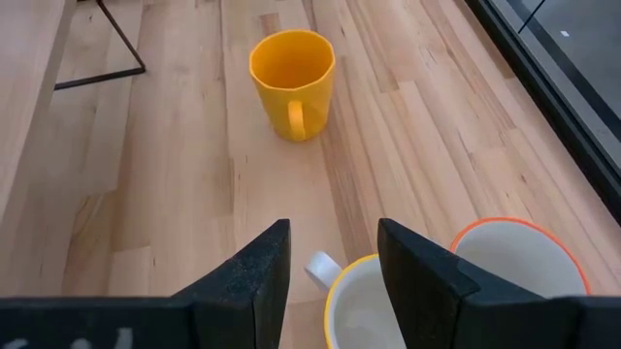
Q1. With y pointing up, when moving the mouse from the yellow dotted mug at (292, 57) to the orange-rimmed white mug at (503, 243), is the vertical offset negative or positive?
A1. negative

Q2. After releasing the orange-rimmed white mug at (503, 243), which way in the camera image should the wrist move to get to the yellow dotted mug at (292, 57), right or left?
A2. left

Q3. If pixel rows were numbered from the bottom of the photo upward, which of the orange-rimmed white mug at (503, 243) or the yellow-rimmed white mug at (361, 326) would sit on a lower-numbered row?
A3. the yellow-rimmed white mug

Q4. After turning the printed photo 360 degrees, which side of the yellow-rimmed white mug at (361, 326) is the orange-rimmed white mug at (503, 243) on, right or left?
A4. right

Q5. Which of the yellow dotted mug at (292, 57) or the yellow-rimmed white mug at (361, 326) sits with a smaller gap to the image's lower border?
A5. the yellow-rimmed white mug

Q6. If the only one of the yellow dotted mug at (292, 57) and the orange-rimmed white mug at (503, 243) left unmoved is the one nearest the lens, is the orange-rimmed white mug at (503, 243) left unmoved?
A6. yes

